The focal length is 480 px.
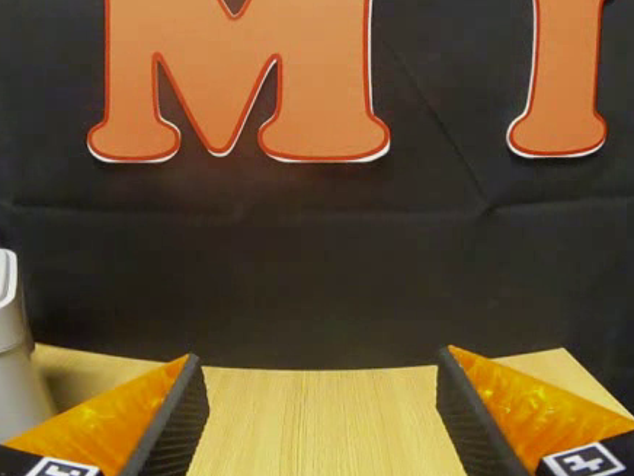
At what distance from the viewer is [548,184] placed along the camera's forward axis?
1.796 feet

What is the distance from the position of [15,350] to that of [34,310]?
12.03 inches

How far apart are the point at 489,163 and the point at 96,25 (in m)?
0.520

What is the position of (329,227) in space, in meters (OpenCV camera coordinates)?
(0.015, -0.013, 0.570)

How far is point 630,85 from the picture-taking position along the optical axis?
49.2cm

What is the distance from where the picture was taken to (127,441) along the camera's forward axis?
0.100 m

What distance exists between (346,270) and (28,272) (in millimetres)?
461

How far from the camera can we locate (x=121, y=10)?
44.7 cm

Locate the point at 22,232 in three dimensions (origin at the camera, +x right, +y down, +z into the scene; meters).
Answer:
(-0.414, 0.009, 0.569)

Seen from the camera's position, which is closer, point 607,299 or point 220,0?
point 220,0

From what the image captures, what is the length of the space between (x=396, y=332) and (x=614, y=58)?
20.29 inches

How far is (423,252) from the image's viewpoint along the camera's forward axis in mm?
586

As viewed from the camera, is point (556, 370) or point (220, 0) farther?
point (556, 370)

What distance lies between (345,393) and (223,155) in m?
0.399

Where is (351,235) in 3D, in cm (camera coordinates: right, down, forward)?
(4.2, -0.3, 57.5)

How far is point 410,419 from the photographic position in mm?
556

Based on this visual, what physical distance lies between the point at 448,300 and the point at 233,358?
12.58 inches

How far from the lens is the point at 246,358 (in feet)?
2.177

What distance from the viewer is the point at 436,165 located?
21.14 inches

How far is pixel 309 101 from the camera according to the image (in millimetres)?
498
